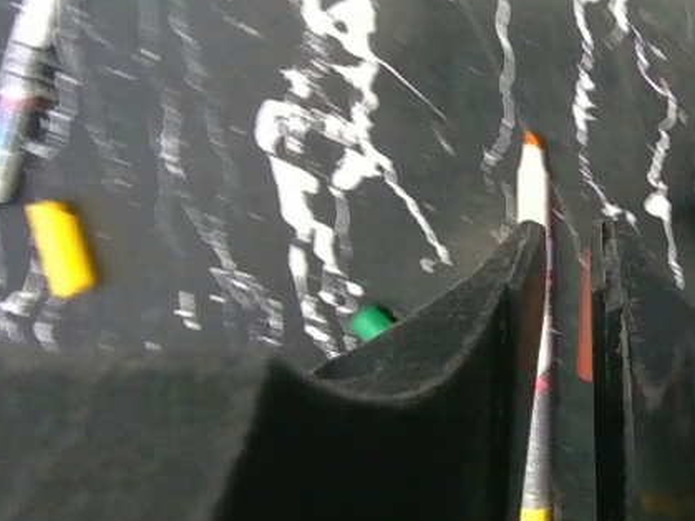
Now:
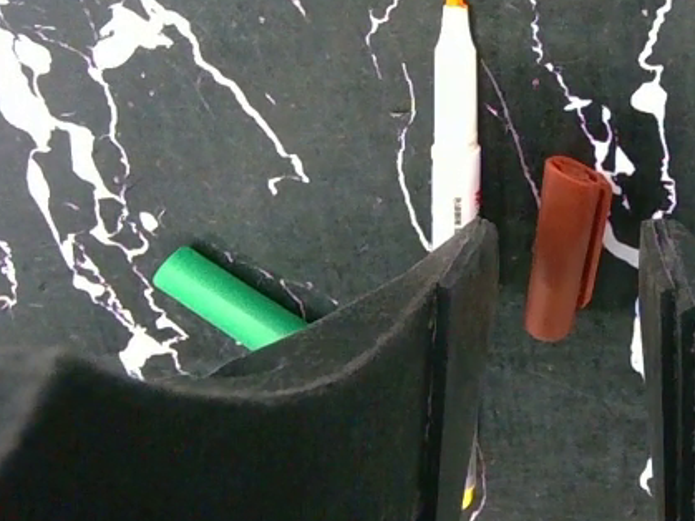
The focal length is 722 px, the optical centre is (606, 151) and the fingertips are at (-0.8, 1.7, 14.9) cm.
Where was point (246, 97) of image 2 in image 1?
[415, 206]
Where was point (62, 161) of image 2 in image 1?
[311, 247]
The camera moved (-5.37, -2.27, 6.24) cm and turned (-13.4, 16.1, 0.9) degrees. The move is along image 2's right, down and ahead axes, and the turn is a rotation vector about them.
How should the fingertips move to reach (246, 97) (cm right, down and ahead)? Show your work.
In image 1: (415, 206)
Lens distortion: small
With the camera's turn undone = (415, 206) rotated by (13.4, -16.1, -0.9) degrees = (169, 36)
Parallax in x = 169 - 246 = -77 px
Pixels from centre = 169 - 606 = -437 px
Depth = (focal length · move right - pixels from centre · move ahead) / parallax = (722 · (-5.37) - (-437) · 6.24) / (-77) = (-3877.14 - (-2726.88)) / (-77) = -1150.26 / (-77) = 14.9 cm
Right of the camera = (x - centre x) · depth / focal length = (246 - 606) · 14.9 / 722 = -7.4 cm
Down from the camera = (y - centre y) · depth / focal length = (97 - 151) · 14.9 / 722 = -1.1 cm
From the fingertips = (right, down, depth) - fingertips = (-7.4, -1.1, 14.9) - (-0.8, 1.7, 14.9) = (-6.6, -2.8, 0.0) cm
Would closing now pinch that exact spot? no
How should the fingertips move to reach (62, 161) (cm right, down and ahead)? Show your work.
In image 1: (311, 247)
Lens distortion: small
With the camera's turn undone = (311, 247) rotated by (13.4, -16.1, -0.9) degrees = (38, 85)
Parallax in y = 85 - 161 = -76 px
Pixels from centre = 85 - 151 = -66 px
Depth = (focal length · move down - pixels from centre · move ahead) / parallax = (722 · (-2.27) - (-66) · 6.24) / (-76) = (-1638.94 - (-411.84)) / (-76) = -1227.1 / (-76) = 16.1 cm
Right of the camera ≈ -12.3 cm
Down from the camera ≈ 0.2 cm
From the fingertips = (right, down, depth) - fingertips = (-12.3, 0.2, 16.1) - (-0.8, 1.7, 14.9) = (-11.5, -1.5, 1.2) cm
Would closing now pinch that exact spot? no
